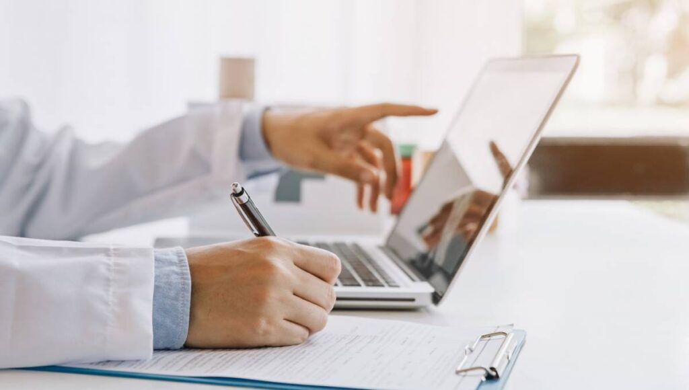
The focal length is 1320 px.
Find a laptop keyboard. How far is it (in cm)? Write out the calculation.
Position in the image: (356, 266)
Edges: (299, 243), (398, 286)
Size in pixels = √((398 − 299)² + (286 − 243)²) = 108 px
True size ≈ 14.0 cm
Distance from the camera = focal length × true size ÷ size in pixels = 1320 × 14.0 ÷ 108 = 171.1 cm
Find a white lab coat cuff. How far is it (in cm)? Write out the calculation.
Position in the image: (131, 304)
Edges: (128, 358), (132, 248)
Size in pixels = √((132 − 128)² + (358 − 248)²) = 110 px
True size ≈ 10.7 cm
Distance from the camera = focal length × true size ÷ size in pixels = 1320 × 10.7 ÷ 110 = 128.4 cm
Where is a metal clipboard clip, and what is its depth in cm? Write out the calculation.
Position in the image: (497, 359)
Edges: (455, 373), (515, 341)
Size in pixels = √((515 − 455)² + (373 − 341)²) = 68 px
True size ≈ 6.6 cm
Distance from the camera = focal length × true size ÷ size in pixels = 1320 × 6.6 ÷ 68 = 128.1 cm
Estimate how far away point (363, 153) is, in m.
2.086
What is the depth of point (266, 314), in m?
1.320
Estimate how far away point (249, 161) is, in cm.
211.4
